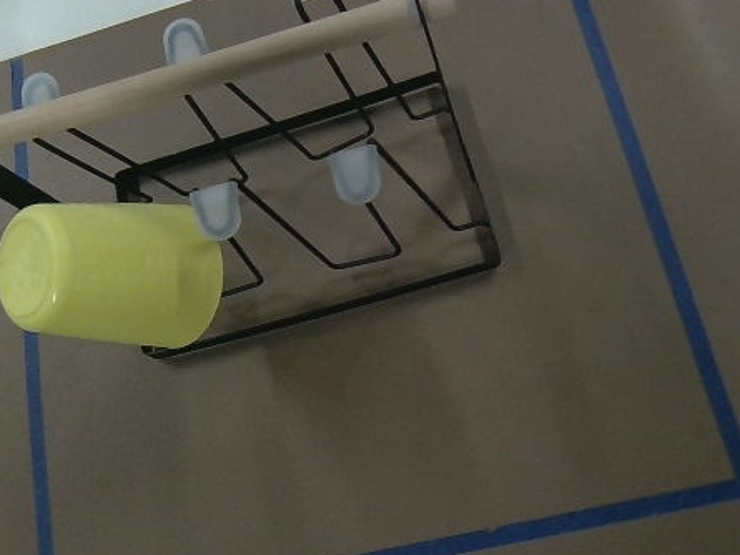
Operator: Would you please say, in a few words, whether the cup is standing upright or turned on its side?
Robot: Turned on its side
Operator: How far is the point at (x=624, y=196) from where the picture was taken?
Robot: Somewhere near 17.8 inches.
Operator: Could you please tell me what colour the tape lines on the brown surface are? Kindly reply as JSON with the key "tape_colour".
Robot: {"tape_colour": "blue"}
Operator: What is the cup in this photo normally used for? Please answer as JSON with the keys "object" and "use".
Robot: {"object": "cup", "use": "holding drinks"}
